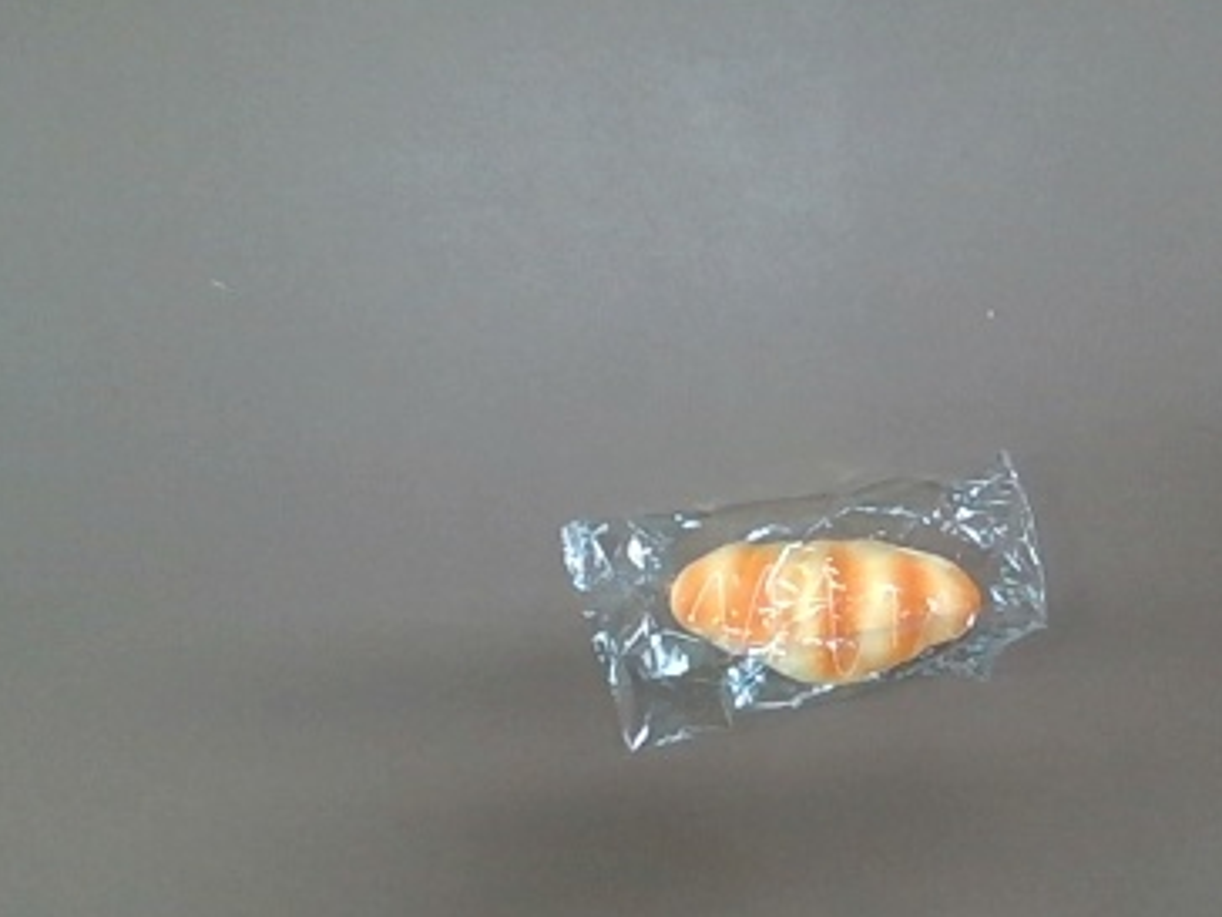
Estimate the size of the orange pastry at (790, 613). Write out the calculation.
Physical size ≈ 12.8 cm
Edge pixels: (676, 613), (975, 613)
Apparent size = 975 - 676 = 299 px
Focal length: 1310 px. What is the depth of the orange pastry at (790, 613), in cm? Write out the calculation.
Depth = focal length * physical size / apparent size = 1310 * 12.8 / 299 = 56.1 cm
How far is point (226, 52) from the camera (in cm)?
53.2
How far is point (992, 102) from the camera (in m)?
0.54
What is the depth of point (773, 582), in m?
0.55
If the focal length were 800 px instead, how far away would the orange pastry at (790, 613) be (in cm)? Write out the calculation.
Depth = focal length * physical size / apparent size = 800 * 12.8 / 299 = 34.2 cm
